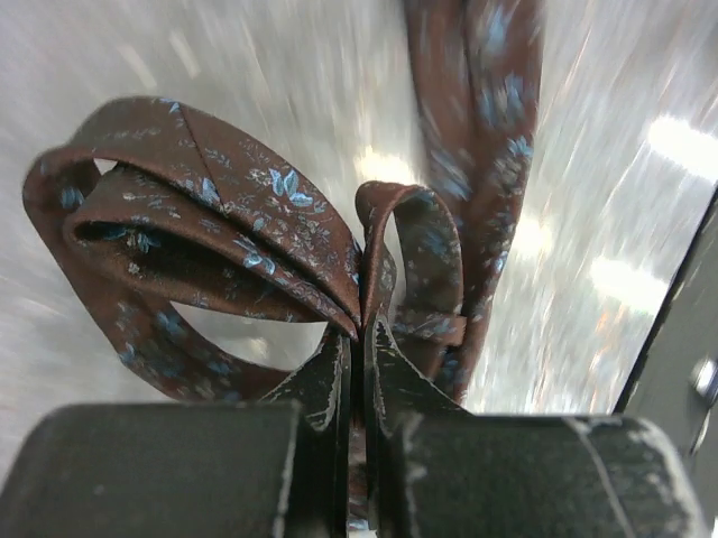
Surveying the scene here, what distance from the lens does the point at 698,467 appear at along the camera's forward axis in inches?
12.88

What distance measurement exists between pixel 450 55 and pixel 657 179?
173 mm

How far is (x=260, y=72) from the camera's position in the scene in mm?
252

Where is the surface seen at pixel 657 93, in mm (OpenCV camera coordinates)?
(201, -122, 299)

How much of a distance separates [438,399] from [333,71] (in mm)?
230

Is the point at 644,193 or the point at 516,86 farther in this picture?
the point at 644,193

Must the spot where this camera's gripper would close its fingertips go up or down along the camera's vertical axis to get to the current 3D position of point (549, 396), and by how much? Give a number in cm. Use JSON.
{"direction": "down", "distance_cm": 6.9}

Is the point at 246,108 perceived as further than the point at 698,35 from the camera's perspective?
No

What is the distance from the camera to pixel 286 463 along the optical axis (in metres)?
0.034

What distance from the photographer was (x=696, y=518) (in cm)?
3.0

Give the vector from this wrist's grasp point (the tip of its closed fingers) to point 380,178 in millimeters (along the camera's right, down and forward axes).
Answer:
(11, -75, 120)

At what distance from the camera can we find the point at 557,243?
0.295 metres

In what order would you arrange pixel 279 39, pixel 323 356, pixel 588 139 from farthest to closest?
pixel 588 139 > pixel 279 39 > pixel 323 356

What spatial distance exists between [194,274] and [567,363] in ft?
0.877

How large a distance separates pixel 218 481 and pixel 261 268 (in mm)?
82

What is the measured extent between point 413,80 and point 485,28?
0.049 meters

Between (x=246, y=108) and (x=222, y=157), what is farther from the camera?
(x=246, y=108)

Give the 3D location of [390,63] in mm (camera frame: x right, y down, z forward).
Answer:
(15, -126, 265)

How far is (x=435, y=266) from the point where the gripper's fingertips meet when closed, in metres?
0.069

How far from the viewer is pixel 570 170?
292 millimetres

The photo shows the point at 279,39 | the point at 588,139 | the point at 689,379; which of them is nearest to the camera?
the point at 279,39

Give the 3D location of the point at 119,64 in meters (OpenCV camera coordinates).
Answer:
(-0.135, -0.113, 0.239)

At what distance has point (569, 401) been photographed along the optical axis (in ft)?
1.010

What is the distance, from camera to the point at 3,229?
23.6 cm

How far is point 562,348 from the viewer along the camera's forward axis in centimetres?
30.3

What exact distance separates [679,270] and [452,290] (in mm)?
212

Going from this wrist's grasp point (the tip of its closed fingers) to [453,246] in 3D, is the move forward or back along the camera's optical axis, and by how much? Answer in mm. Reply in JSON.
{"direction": "forward", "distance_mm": 42}
